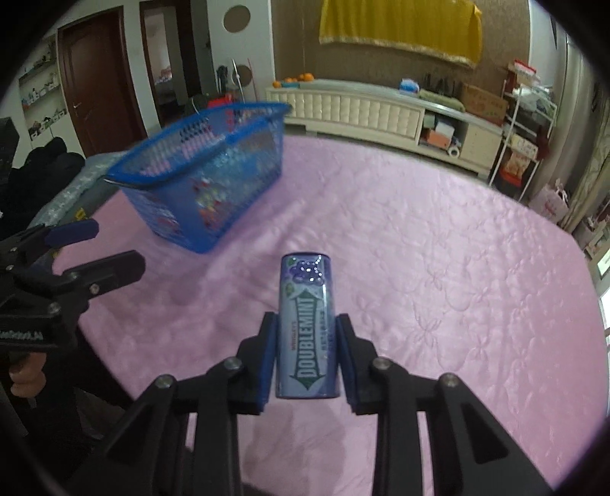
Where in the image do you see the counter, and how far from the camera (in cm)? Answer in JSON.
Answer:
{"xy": [438, 267], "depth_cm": 26.8}

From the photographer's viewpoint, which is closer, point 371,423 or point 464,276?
point 371,423

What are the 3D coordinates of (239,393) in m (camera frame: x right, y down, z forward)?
(-0.022, 0.044, 0.066)

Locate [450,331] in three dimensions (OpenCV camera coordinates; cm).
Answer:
(15.8, 7.8, 21.3)

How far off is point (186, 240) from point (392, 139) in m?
1.523

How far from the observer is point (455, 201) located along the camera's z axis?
360 millimetres

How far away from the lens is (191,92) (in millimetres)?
2582

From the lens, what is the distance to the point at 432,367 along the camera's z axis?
19.1 cm

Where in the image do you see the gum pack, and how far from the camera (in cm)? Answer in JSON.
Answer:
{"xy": [307, 324], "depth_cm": 9.8}

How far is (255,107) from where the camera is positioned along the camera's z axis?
323 millimetres

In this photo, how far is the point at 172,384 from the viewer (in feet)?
0.200

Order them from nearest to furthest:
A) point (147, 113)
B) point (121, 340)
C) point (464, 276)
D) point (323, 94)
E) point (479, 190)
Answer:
point (121, 340) → point (464, 276) → point (479, 190) → point (323, 94) → point (147, 113)

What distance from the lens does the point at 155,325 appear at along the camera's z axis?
8.87 inches

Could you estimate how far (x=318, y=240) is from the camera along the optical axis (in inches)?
11.70

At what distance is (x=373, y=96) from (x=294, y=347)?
1.577 meters

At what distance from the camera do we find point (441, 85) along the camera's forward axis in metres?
1.094

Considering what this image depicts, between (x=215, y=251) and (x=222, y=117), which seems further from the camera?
(x=222, y=117)

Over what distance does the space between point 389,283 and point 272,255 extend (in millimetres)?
145

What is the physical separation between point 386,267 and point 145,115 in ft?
10.570
